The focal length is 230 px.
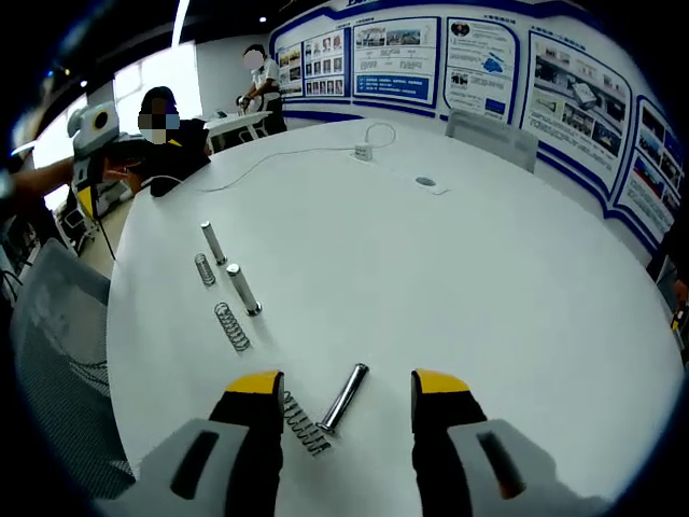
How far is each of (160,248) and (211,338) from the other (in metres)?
0.227

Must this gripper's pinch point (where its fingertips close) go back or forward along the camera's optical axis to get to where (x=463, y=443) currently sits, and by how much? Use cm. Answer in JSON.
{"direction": "back", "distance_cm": 8.0}

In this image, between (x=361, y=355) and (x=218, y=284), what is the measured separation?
0.174m

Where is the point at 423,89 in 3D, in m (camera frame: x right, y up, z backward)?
(0.752, 1.767, -1.670)

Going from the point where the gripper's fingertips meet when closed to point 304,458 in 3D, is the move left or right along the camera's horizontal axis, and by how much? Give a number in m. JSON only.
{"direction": "left", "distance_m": 0.035}

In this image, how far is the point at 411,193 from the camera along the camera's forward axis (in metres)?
0.374

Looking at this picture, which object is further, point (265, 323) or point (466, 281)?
point (466, 281)

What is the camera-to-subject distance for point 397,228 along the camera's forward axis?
0.976ft

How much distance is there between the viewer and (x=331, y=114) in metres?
2.858

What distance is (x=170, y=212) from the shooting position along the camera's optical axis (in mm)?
364

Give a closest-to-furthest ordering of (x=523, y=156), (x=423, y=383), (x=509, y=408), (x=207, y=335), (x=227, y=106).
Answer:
1. (x=423, y=383)
2. (x=509, y=408)
3. (x=207, y=335)
4. (x=523, y=156)
5. (x=227, y=106)

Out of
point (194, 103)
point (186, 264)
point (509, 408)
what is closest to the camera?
point (509, 408)

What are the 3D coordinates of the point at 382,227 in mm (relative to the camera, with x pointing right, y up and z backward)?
(46, 52, -298)

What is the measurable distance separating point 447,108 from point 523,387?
2.331 m

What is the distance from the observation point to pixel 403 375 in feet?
0.528

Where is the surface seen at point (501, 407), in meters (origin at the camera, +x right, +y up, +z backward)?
(0.127, -0.117, -0.129)

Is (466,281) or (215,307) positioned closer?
(215,307)

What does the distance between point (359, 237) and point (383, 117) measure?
8.717 feet

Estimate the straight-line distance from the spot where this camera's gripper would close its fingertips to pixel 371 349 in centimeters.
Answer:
5.5

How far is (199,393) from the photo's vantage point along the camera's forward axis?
0.458 feet

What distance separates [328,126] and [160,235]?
0.814 m

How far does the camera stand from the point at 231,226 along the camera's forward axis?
30.8 cm

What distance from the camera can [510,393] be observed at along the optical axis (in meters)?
0.136

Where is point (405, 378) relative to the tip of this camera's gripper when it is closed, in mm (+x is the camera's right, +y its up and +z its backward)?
(41, -26, -33)

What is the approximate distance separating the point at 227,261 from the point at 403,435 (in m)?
0.262

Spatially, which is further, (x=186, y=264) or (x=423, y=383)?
(x=186, y=264)

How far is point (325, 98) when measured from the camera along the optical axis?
8.920ft
